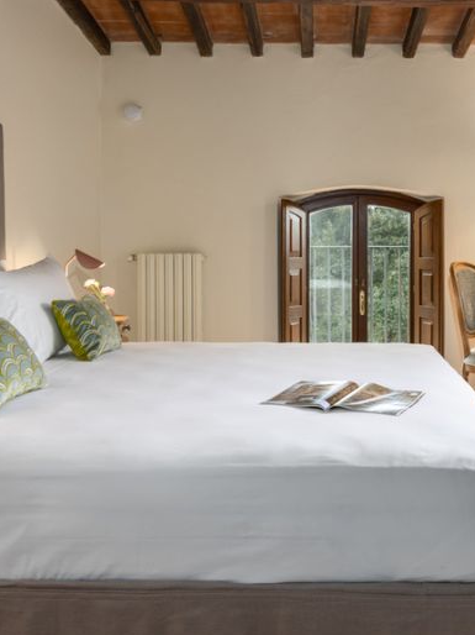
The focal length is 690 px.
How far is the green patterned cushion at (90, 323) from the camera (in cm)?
299.2
